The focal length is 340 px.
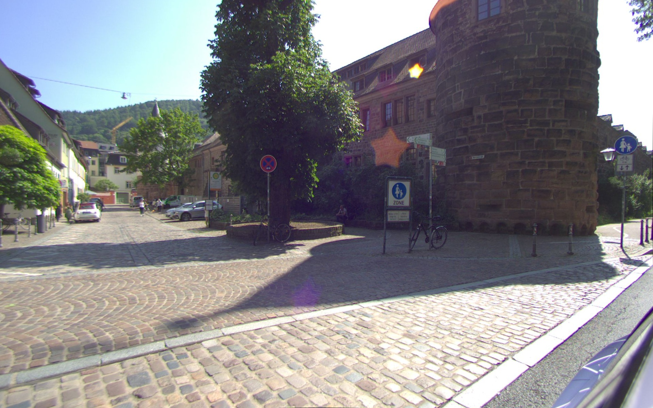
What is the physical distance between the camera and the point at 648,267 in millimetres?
8220

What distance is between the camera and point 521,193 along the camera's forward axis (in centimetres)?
1481

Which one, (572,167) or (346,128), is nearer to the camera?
(346,128)

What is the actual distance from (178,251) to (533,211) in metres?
14.2

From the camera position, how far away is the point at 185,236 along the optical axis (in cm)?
1507

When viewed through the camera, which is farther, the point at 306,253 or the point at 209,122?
the point at 209,122

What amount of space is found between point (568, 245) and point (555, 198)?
3774mm

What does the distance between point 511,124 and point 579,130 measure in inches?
111

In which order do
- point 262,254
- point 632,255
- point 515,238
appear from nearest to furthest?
point 262,254, point 632,255, point 515,238

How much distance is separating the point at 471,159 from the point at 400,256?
917 centimetres

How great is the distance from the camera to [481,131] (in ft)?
51.5

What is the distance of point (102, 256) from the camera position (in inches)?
346

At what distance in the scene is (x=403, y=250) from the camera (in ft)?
32.9

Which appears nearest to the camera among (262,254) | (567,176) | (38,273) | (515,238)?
(38,273)

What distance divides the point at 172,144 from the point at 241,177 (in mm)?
48007

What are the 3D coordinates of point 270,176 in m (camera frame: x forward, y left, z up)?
(14.03, 2.15, 0.95)

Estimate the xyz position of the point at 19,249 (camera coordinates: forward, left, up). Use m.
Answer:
(10.43, 9.36, -1.47)

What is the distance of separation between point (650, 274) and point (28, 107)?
149ft

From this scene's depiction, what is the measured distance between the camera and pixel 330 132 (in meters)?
12.3

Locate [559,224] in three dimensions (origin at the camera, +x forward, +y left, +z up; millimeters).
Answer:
(14701, -10344, -1010)

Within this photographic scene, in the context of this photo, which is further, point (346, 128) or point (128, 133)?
point (128, 133)

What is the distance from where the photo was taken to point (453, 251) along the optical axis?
397 inches

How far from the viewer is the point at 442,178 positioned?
59.0 ft
